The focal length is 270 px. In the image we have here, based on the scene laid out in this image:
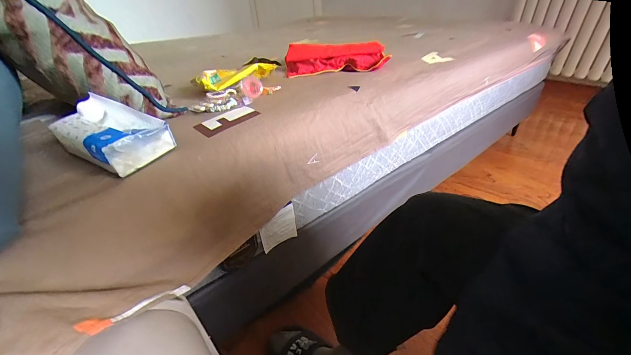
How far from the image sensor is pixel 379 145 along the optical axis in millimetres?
650

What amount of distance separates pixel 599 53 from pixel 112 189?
2.630 m

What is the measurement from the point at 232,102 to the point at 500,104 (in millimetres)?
1061

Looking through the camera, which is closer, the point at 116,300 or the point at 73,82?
the point at 116,300

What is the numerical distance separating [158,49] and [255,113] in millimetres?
897

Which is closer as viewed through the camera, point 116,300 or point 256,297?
point 116,300

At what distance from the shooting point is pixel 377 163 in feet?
2.186

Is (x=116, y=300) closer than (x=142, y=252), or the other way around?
(x=116, y=300)

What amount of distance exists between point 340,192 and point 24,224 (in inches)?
19.42

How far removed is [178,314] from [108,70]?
383 mm

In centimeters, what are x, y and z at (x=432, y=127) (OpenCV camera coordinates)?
(33.2, -14.1, 78.2)

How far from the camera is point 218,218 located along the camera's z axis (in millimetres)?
416

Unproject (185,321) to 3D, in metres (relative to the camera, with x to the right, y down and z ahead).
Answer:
(-0.162, 0.180, 0.343)

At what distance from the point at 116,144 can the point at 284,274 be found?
0.421 metres

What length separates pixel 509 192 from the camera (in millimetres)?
1103

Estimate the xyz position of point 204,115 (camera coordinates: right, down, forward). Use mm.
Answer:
(-206, -115, 508)

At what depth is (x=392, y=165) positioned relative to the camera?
0.732 m

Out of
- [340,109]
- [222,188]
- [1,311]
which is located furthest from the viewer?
[340,109]

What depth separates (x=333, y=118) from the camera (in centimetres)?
55.7

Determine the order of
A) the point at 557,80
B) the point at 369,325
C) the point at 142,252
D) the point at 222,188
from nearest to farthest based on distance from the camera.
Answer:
the point at 142,252 < the point at 222,188 < the point at 369,325 < the point at 557,80

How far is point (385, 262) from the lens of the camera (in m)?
0.454

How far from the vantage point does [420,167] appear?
83.7cm

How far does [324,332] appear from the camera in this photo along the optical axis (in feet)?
2.322
